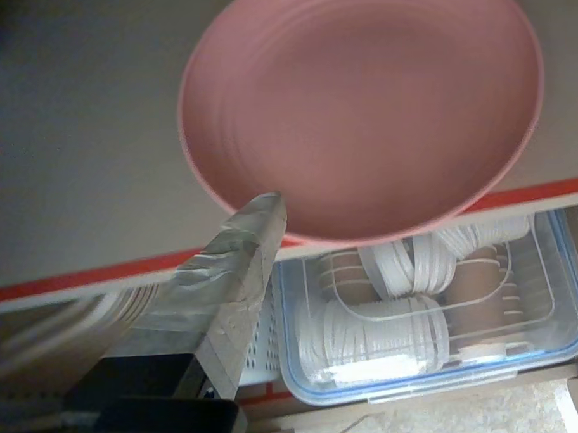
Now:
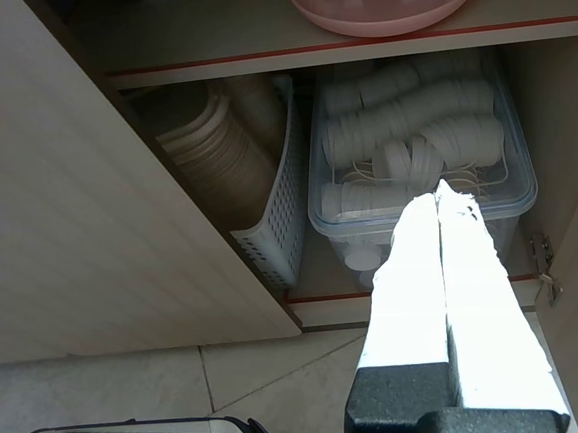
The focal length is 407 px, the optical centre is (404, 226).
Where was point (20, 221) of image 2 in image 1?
out of view
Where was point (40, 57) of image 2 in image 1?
out of view
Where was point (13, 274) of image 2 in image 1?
out of view
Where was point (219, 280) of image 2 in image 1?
out of view
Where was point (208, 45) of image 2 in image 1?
[55, 235]
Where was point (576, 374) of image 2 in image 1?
out of view
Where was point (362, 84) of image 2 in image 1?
hidden
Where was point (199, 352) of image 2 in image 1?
out of view
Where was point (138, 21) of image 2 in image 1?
out of view
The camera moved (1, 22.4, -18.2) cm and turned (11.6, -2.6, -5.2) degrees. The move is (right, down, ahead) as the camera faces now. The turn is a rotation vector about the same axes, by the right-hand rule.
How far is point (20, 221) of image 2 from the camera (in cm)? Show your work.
In image 1: out of view, so can't triangulate
Depth by eye ~ 39.7 cm
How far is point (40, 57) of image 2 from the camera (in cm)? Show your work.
In image 1: out of view, so can't triangulate
Depth by eye ~ 26.0 cm
